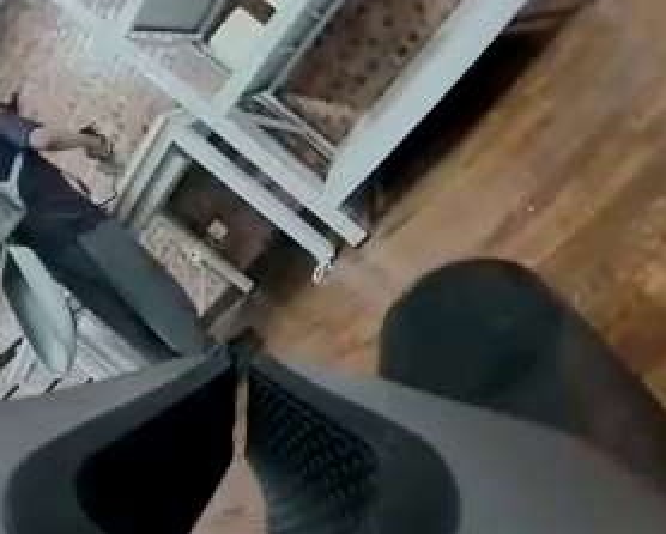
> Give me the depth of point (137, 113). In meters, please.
Close to 1.478 meters.
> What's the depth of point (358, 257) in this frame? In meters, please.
Approximately 1.013 meters.
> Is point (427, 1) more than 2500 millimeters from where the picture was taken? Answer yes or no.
No.
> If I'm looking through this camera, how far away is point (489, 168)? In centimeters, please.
I'd say 71.9 centimeters.
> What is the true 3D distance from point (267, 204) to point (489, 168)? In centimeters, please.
64.3 centimeters or so.
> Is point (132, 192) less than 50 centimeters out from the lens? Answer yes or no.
No.
